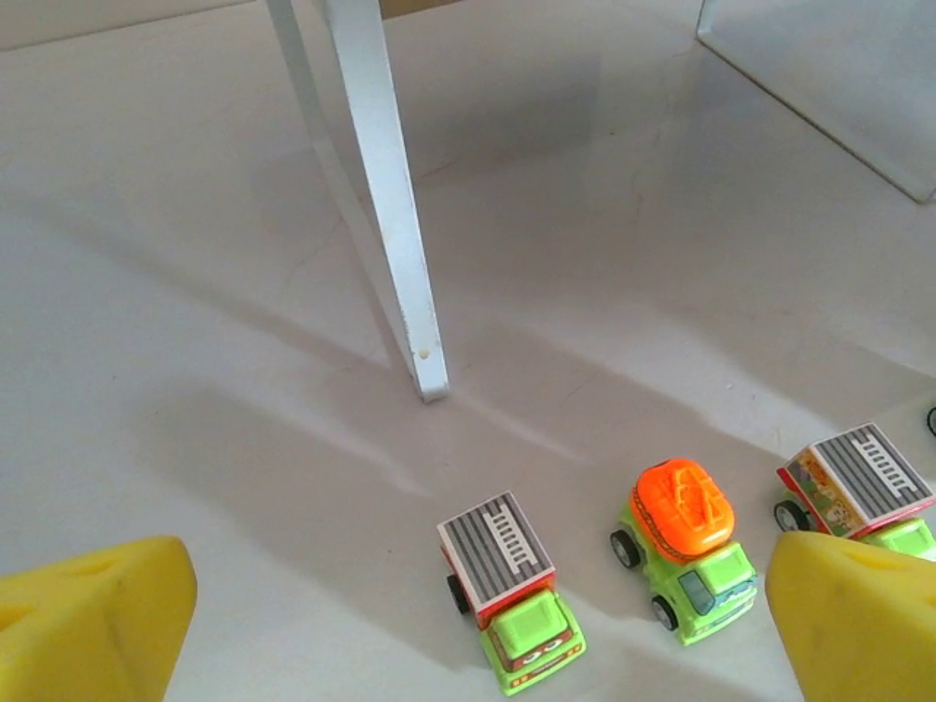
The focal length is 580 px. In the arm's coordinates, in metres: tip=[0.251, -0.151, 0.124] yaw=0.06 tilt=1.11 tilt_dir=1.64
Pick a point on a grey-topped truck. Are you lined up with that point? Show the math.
Grey-topped truck: at (505, 585)
Going straight down, the gripper lands at: (485, 670)
Gap right in the picture ≈ 0.006 m
Gap up in the picture ≈ 0.018 m
Picture right, in the arm's axes = (cos(yaw), sin(yaw)) = (cos(0.06), sin(0.06)) = (0.998, 0.060)
Picture up, in the arm's axes = (-sin(yaw), cos(yaw)) = (-0.060, 0.998)
Move = gap right × picture right + gap up × picture up = 0.006 × (0.998, 0.060) + 0.018 × (-0.060, 0.998) = (0.005, 0.018) m
Goal = tip + move = (0.251, -0.151) + (0.005, 0.018) = (0.256, -0.133) m
Distance to move = √(0.005² + 0.018²) = 0.019 m
Lined up (within 0.02 m)? 0.019 < 0.02, so yes
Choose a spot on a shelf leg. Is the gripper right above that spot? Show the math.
Shelf leg: at (388, 220)
Going straight down, the gripper lands at: (485, 670)
Gap right in the picture ≈ -0.025 m
Gap up in the picture ≈ 0.103 m
Picture right, in the arm's axes = (cos(yaw), sin(yaw)) = (cos(0.06), sin(0.06)) = (0.998, 0.060)
Picture up, in the arm's axes = (-sin(yaw), cos(yaw)) = (-0.060, 0.998)
Move = gap right × picture right + gap up × picture up = -0.025 × (0.998, 0.060) + 0.103 × (-0.060, 0.998) = (-0.031, 0.101) m
Goal = tip + move = (0.251, -0.151) + (-0.031, 0.101) = (0.220, -0.050) m
Distance to move = √((-0.031)² + 0.101²) = 0.106 m
Lined up (within 0.02 m)? 0.106 ≥ 0.02, so no
